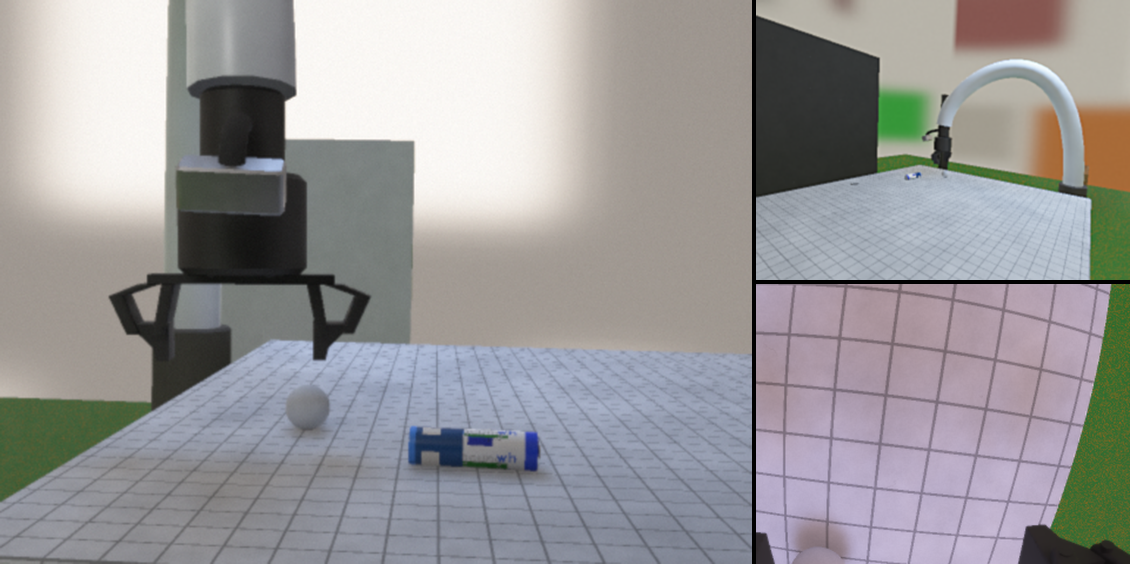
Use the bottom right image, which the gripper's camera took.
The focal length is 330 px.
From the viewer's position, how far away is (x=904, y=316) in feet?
0.42

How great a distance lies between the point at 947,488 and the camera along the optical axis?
152 mm

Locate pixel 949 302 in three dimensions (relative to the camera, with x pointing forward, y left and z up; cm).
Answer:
(13.0, -0.3, 4.9)

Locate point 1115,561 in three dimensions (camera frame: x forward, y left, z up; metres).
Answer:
(0.083, -0.051, -0.038)

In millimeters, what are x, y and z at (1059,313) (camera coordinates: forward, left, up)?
(137, -52, 49)

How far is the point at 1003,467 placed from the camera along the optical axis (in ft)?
0.50

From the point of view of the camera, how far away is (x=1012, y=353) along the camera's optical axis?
0.14 metres

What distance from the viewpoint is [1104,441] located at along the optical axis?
1144 millimetres

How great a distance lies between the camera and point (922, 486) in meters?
0.15

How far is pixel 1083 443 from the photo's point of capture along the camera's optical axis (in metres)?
1.13

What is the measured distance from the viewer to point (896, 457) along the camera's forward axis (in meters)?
0.14

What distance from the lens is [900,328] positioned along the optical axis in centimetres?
13.0
